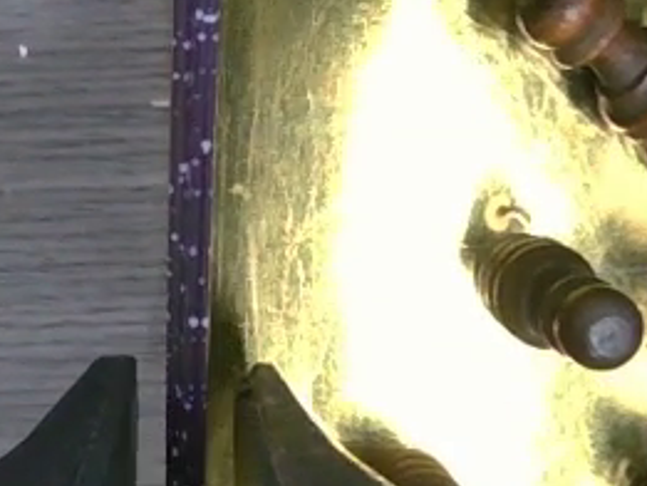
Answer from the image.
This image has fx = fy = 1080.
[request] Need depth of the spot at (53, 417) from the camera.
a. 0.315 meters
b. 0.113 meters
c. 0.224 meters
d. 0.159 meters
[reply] b
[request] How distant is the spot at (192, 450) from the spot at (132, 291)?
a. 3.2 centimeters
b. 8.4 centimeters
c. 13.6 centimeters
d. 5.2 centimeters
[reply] d
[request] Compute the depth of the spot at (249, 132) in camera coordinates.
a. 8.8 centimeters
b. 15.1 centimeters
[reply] b
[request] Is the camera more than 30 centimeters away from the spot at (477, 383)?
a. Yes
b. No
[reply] b
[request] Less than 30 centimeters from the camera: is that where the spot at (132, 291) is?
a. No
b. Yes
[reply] b
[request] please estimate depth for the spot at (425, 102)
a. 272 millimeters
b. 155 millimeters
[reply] b
